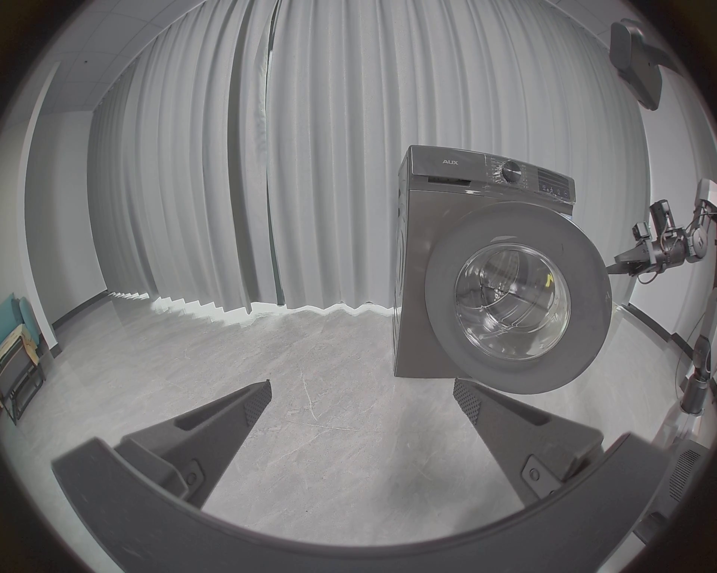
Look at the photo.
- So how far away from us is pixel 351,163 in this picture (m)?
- About 0.92 metres.
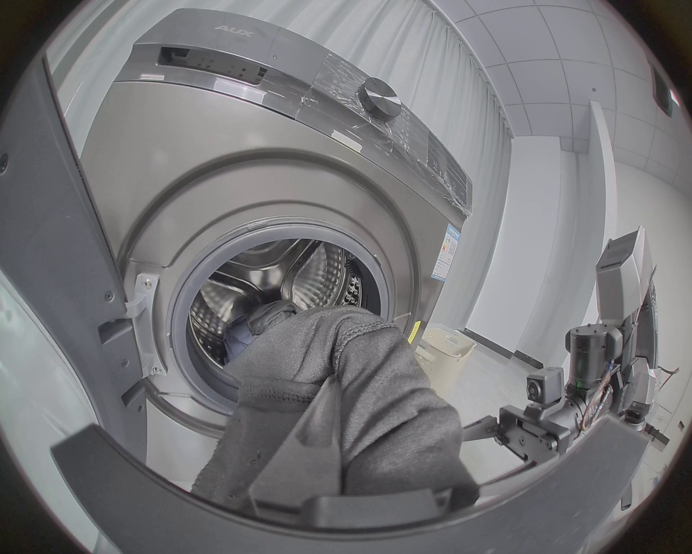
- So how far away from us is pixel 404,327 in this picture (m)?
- About 0.35 metres.
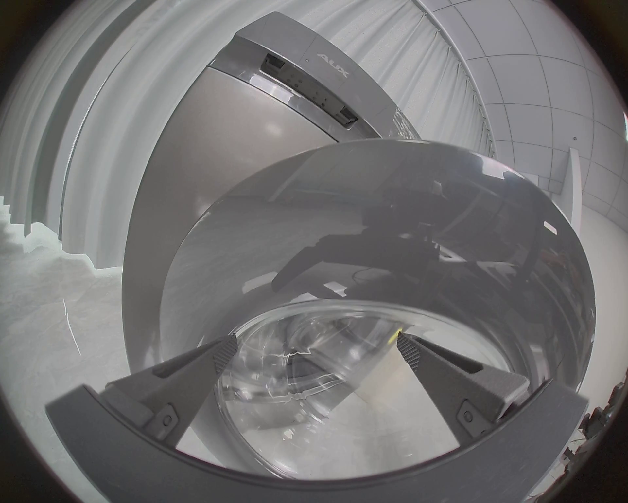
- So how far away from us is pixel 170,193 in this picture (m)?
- About 0.13 metres.
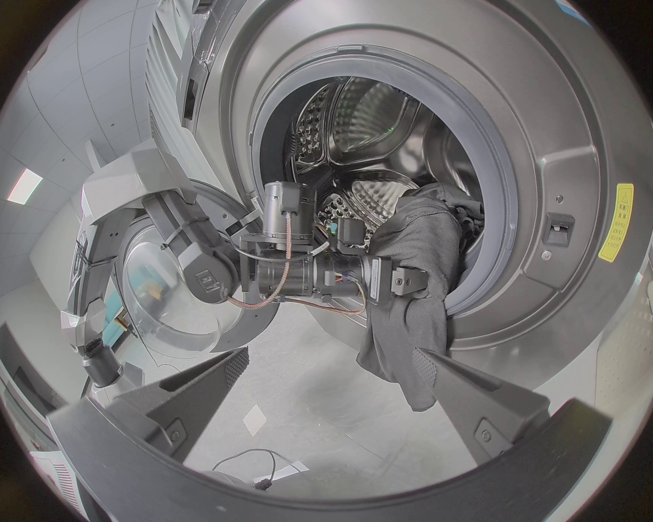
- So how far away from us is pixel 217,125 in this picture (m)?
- About 0.20 metres.
